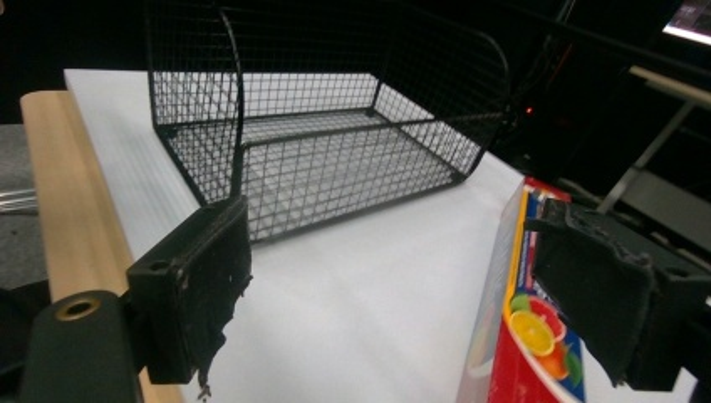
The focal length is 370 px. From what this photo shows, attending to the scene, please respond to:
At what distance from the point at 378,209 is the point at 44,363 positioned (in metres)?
0.339

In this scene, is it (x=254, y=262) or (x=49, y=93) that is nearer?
(x=254, y=262)

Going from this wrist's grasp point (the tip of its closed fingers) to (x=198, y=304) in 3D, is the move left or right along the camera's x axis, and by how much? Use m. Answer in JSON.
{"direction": "left", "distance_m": 0.037}

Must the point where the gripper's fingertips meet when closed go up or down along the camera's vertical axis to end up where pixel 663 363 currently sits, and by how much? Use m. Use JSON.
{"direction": "down", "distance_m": 0.022}

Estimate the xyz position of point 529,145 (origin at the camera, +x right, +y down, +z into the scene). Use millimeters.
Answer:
(1062, -340, 2215)

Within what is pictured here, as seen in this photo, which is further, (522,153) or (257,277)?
(522,153)

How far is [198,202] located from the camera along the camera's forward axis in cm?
31.8

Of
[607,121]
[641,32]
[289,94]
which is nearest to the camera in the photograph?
[289,94]

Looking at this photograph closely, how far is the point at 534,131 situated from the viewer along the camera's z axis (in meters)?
2.169

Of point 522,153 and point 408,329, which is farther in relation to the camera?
point 522,153

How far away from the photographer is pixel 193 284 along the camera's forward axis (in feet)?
0.211

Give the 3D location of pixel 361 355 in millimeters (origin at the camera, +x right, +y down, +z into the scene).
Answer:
(4, 104, 245)

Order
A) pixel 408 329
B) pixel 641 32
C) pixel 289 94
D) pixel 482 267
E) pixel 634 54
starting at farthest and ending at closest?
1. pixel 641 32
2. pixel 634 54
3. pixel 289 94
4. pixel 482 267
5. pixel 408 329

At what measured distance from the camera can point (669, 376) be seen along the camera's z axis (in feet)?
0.213

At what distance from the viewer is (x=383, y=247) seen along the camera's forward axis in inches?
13.18

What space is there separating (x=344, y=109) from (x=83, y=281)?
1.301 ft

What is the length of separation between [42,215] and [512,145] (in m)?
2.286

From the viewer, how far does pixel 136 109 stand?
1.346 feet

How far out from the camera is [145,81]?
46.9 cm

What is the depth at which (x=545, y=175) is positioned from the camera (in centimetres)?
218.6

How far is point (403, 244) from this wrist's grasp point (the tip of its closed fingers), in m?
0.239

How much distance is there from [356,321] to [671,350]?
0.217 metres

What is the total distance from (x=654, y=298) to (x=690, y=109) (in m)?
1.736

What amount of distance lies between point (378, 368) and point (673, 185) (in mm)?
1737

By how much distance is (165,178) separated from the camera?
332mm

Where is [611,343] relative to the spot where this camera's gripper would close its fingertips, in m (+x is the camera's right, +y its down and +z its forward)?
(0.040, 0.021, -0.044)

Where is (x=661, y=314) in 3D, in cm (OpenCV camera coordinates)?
(5.2, 1.9, 6.1)
